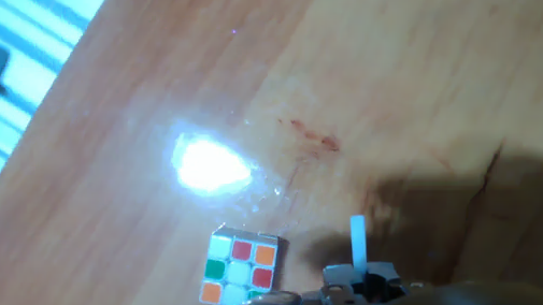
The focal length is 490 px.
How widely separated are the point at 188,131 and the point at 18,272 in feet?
0.669

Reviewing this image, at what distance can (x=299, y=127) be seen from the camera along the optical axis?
44.5 centimetres

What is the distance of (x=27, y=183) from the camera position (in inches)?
17.77

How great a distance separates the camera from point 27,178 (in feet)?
1.481

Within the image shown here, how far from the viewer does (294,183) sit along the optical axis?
44.5 cm

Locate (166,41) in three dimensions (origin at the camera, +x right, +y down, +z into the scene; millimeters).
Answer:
(-96, -102, 451)

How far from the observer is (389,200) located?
17.40 inches

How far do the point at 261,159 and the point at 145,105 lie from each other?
0.385 feet

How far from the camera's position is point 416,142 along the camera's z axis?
44.2 cm

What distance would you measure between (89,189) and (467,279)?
35.5cm

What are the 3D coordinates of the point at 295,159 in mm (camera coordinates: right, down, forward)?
(22, 6, 445)

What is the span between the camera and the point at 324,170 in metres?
0.444

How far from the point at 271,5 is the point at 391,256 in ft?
0.831

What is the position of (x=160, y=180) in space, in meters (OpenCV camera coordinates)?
(-0.102, 0.026, 0.448)

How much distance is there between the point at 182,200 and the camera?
1.467 ft

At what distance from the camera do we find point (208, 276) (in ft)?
1.283

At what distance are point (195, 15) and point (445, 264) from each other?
32.2 cm

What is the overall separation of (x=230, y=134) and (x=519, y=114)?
0.859ft
